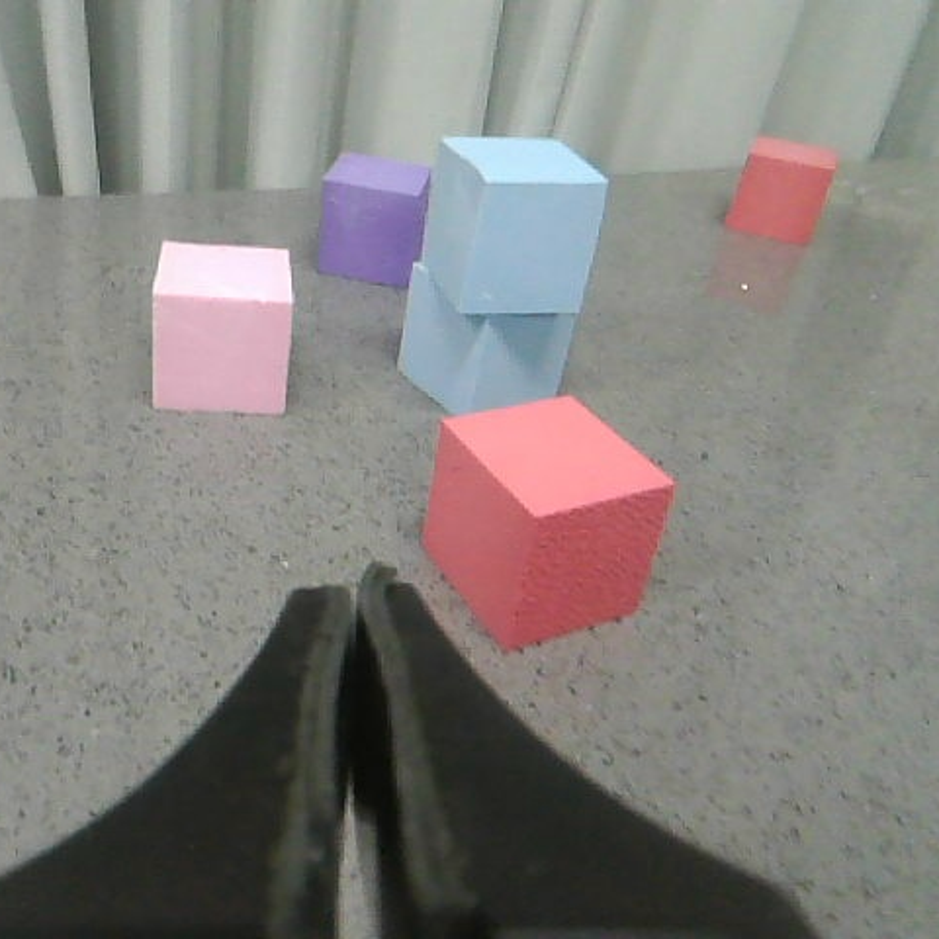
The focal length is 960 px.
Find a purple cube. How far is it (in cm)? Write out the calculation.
Location: (374, 194)
Opposite edges: (364, 280), (379, 158)
Span in the image = sqrt((379 - 364)^2 + (280 - 158)^2) = 123 px
Actual span ≈ 7.8 cm
Depth = focal length * actual span / span in the image = 960 * 7.8 / 123 = 60.9 cm
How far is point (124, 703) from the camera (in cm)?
30.5
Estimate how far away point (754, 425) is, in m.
0.495
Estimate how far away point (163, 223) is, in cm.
64.3
